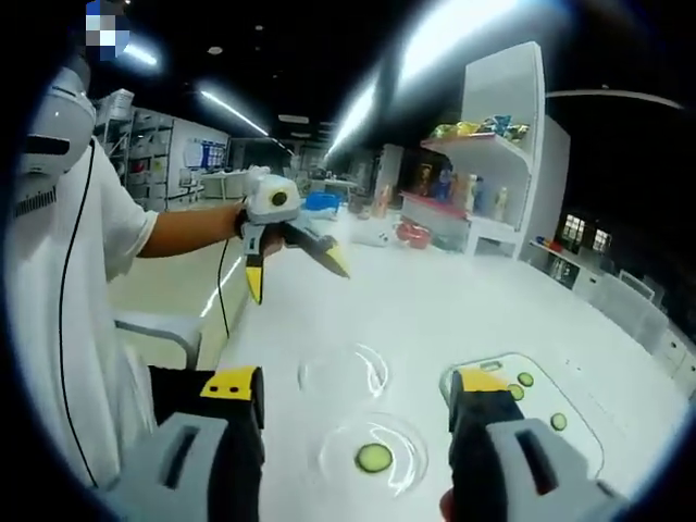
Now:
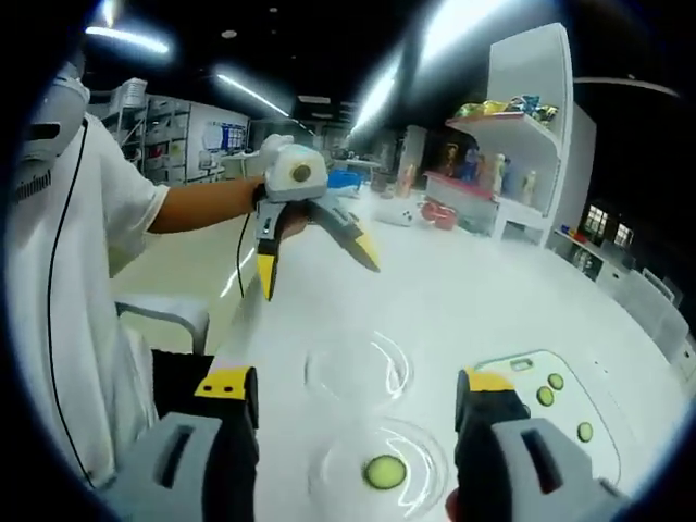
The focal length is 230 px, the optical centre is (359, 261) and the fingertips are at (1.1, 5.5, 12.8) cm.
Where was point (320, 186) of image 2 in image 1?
[294, 209]
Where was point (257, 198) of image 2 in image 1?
[240, 222]
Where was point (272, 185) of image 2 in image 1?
[254, 209]
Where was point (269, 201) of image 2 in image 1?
[251, 224]
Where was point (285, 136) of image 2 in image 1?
[263, 167]
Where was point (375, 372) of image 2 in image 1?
[357, 375]
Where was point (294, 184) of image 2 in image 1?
[272, 208]
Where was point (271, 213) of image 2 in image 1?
[255, 233]
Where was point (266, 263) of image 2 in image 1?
[255, 274]
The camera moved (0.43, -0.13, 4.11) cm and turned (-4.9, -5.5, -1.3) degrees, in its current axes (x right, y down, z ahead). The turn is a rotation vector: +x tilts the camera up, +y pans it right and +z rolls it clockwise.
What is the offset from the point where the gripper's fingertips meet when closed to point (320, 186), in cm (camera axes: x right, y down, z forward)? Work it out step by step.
Match in image 1: (294, 209)
Lens distortion: small
With the camera's turn undone = (294, 209) rotated by (4.9, 5.5, 1.3) degrees = (317, 188)
Disparity in x = 317 - 320 = -3 px, too small to triangulate
Depth: about 27.1 cm
Right of the camera: about -4.9 cm
Down from the camera: about -9.3 cm
Offset = (right, down, depth) - fingertips = (-4.9, -9.3, 27.1) - (1.1, 5.5, 12.8) = (-6.0, -14.8, 14.3) cm
If I closed now, would that point be between the fingertips? no
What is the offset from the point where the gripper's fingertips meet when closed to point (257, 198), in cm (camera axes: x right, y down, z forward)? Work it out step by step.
Match in image 1: (240, 222)
Lens distortion: too large to triangulate
Depth: about 29.2 cm
Right of the camera: about -14.5 cm
Down from the camera: about -8.9 cm
Offset = (right, down, depth) - fingertips = (-14.5, -8.9, 29.2) - (1.1, 5.5, 12.8) = (-15.6, -14.4, 16.4) cm
If I closed now, would that point be between the fingertips? no
